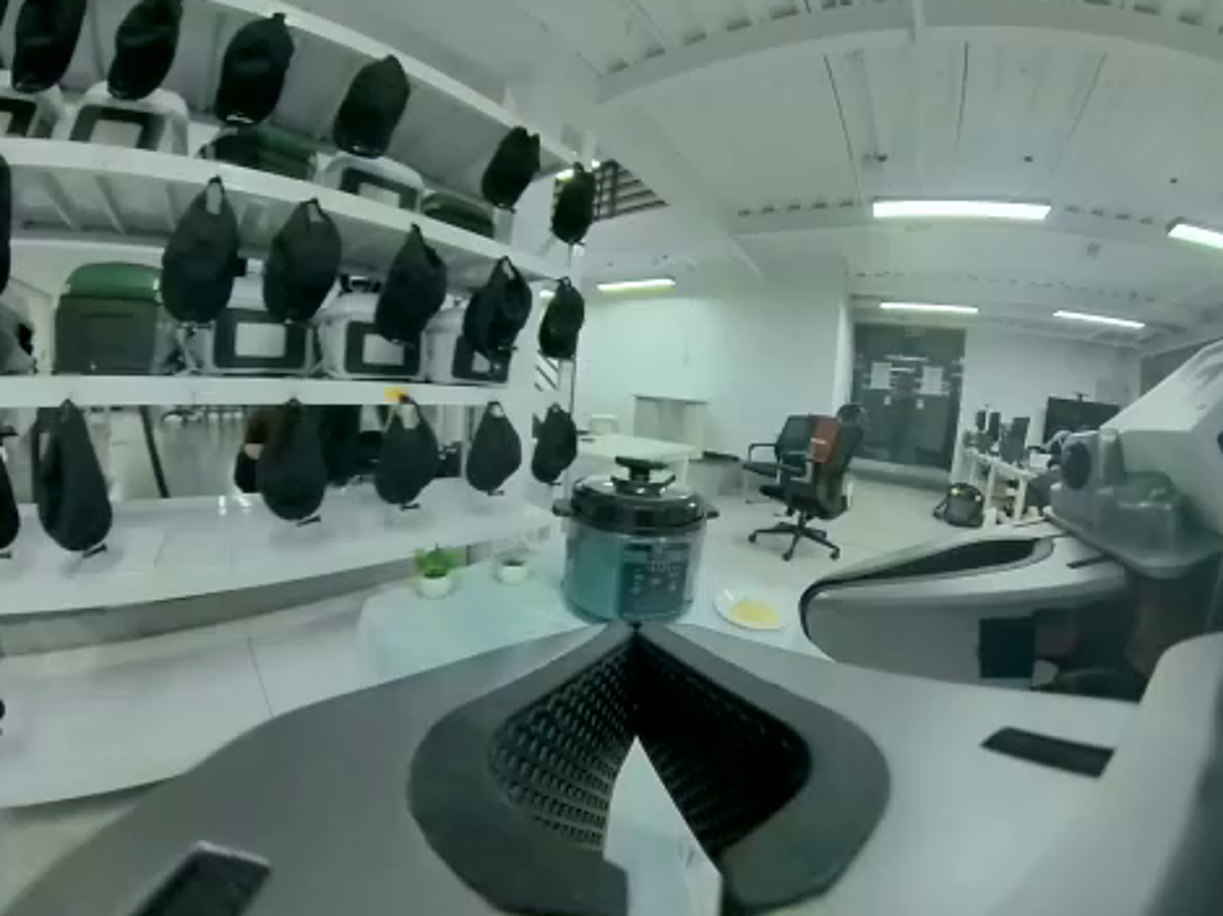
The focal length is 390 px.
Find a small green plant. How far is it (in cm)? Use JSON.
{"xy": [434, 564], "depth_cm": 64.6}
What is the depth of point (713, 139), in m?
2.421
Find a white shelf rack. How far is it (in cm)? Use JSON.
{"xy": [452, 129], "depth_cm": 101.4}
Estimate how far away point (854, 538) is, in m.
2.998
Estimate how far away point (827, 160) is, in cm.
238.4
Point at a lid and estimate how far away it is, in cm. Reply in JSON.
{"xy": [624, 504], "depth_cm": 61.8}
